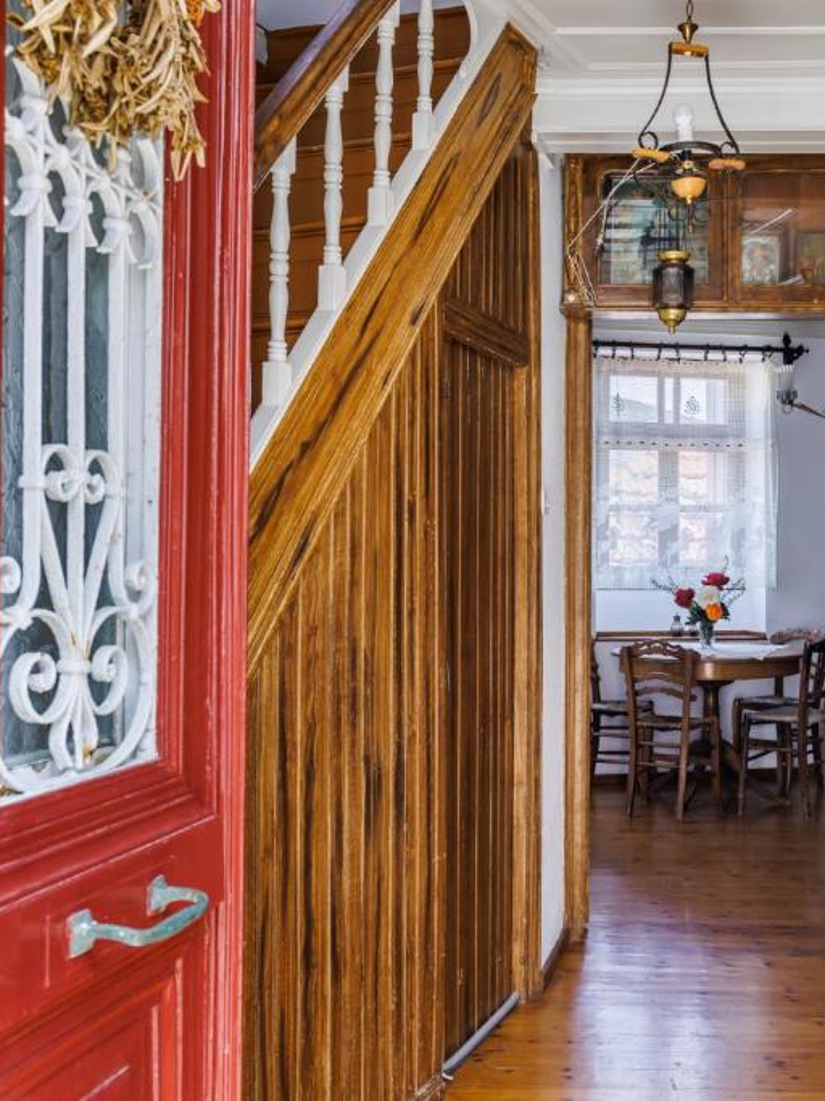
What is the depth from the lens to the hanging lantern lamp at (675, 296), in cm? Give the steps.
Opposite edges: (673, 249), (673, 333)
True size across the line of sight ≈ 25.0 cm
Apparent size = 333 − 249 = 84 px
Focal length ≈ 1150 px
Depth = focal length × true size / apparent size = 1150 × 25.0 / 84 = 342.3 cm
